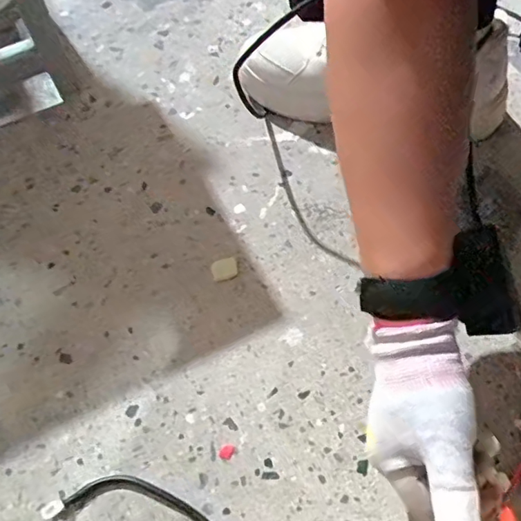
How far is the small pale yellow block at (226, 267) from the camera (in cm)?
45.2
